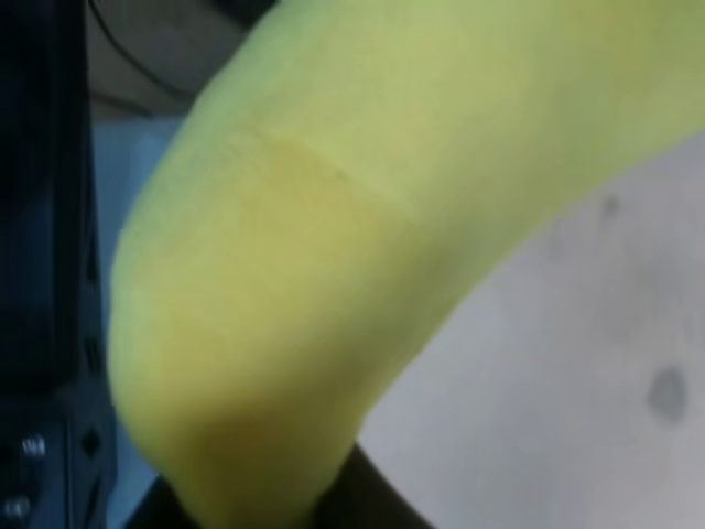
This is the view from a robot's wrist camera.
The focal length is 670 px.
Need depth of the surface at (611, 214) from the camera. 32.1 centimetres
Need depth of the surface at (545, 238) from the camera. 32.8 centimetres
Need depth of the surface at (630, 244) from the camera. 31.8 centimetres
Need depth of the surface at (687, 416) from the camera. 31.0 centimetres
